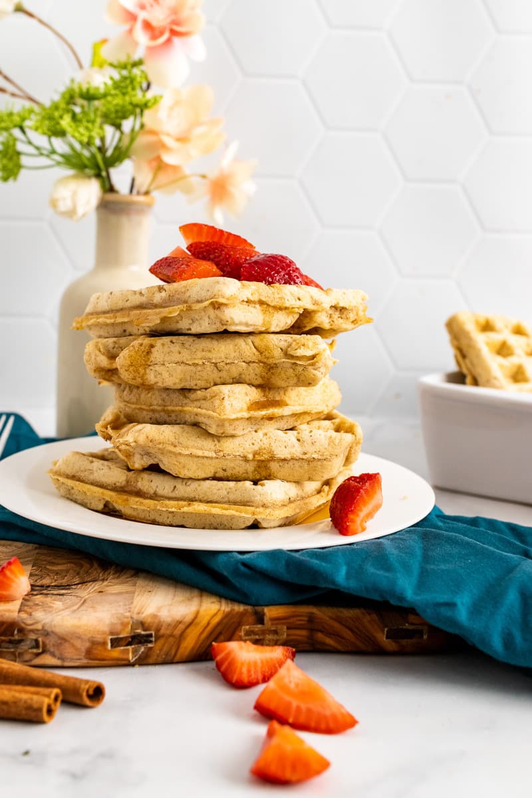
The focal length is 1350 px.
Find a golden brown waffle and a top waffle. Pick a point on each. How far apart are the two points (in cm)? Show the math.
Golden brown waffle: at (185, 494), depth: about 53.3 cm
Top waffle: at (224, 310), depth: about 51.6 cm
Offset across the image: about 7.3 cm
Depth offset = 53.3 - 51.6 = 1.7 cm
Distance = sqrt(offset across the image^2 + depth offset^2) = sqrt(7.3^2 + 1.7^2) = 7.5 cm
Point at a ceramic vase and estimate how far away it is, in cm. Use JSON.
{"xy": [102, 278], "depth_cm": 73.5}
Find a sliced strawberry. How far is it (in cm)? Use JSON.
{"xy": [302, 703], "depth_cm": 43.8}
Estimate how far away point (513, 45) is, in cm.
88.6
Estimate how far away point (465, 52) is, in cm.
88.1
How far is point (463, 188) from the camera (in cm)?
90.5
